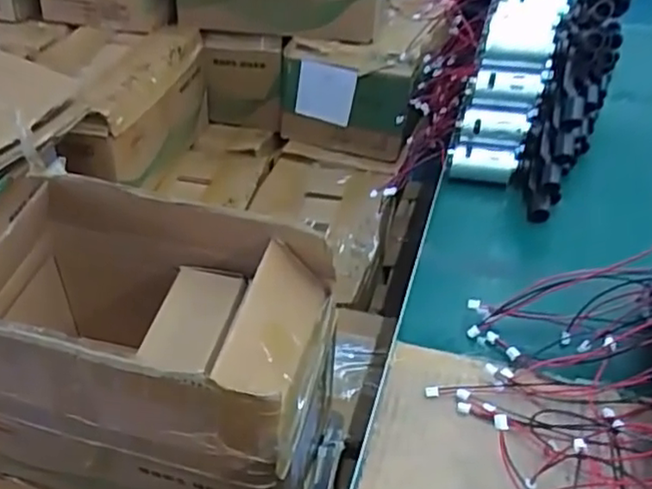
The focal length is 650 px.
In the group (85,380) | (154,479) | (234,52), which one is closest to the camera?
(85,380)

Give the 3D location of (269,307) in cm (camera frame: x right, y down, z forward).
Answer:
(-5.5, 6.1, 60.4)

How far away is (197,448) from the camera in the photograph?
1.680 feet

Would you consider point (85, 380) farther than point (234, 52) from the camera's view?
No

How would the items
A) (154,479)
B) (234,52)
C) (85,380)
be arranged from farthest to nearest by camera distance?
(234,52), (154,479), (85,380)

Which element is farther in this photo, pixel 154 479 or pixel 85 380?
pixel 154 479

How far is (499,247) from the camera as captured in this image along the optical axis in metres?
0.638

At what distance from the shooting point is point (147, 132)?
3.473 feet

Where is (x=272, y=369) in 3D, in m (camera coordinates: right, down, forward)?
(-0.049, 0.112, 0.564)

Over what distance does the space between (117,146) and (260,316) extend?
1.722 feet

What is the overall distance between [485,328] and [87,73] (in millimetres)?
787

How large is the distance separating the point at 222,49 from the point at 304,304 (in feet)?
2.504

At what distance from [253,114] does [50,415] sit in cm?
89.3

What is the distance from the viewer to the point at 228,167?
4.068ft

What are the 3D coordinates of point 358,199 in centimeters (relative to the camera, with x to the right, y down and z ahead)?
(4.6, -6.9, 115.8)

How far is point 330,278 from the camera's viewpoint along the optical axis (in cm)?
65.6

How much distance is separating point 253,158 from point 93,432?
78.2cm

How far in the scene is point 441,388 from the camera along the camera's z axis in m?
0.477

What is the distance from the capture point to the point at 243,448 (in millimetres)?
499

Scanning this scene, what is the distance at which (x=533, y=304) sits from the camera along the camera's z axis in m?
0.529

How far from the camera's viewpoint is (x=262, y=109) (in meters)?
1.315

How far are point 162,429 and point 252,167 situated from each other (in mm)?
777
